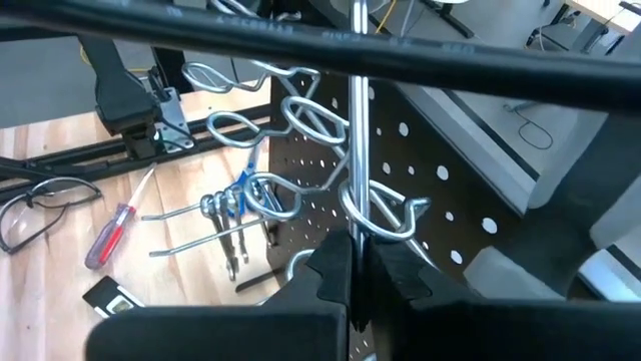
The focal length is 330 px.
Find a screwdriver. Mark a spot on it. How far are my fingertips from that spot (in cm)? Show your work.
Where the fingertips would meet: at (358, 236), depth ≈ 10.9 cm
Screwdriver: at (110, 236), depth ≈ 49.0 cm
Ahead = object depth − fingertip depth = 49.0 − 10.9 = 38.1 cm
Right of the fingertips ≈ -33.9 cm
Down from the fingertips ≈ 6.6 cm
Distance = √(ahead² + right² + down²) = √(38.1² + (-33.9)² + 6.6²) = 51.4 cm
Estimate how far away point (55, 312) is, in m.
0.440
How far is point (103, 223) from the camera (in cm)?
52.6
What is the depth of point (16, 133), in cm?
61.0
